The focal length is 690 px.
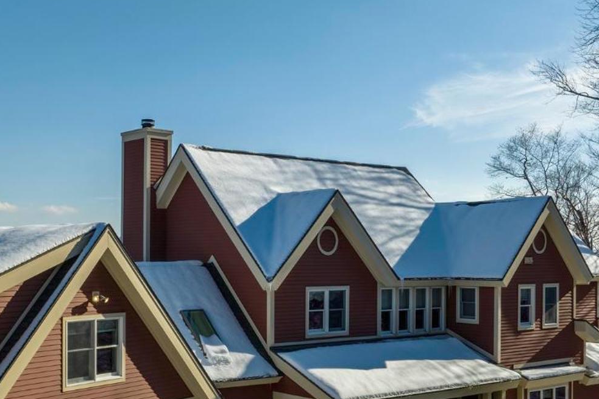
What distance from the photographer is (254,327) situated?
18186mm

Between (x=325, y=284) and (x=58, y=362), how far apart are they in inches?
356

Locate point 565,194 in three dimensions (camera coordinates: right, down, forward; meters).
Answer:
(16.45, -0.13, 47.05)

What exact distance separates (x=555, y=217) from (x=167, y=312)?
45.7 feet

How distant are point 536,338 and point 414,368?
5797mm

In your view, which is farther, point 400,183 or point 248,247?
point 400,183

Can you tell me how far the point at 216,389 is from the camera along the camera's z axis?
1560cm

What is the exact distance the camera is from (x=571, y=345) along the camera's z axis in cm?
2423

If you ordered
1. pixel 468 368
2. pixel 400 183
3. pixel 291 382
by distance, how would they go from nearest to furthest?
pixel 291 382
pixel 468 368
pixel 400 183

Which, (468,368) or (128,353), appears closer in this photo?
(128,353)

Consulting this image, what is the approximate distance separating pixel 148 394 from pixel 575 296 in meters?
16.3

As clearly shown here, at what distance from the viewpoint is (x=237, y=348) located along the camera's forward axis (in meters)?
17.3

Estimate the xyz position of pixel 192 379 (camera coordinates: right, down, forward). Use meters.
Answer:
(-2.33, 3.97, 14.80)

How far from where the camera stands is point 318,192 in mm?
19655

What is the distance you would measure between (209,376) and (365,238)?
649 cm

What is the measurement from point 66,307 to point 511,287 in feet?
48.8

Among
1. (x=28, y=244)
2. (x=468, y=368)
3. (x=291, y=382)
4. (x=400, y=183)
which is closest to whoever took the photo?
(x=28, y=244)

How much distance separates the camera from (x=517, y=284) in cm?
2263

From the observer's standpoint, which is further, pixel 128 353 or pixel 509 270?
pixel 509 270

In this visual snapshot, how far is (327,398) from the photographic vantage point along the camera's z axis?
16.3m

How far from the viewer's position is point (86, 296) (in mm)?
12741

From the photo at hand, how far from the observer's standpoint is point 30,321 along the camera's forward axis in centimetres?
1165

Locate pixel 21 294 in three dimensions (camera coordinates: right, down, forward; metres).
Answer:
(-4.99, 1.69, 11.76)
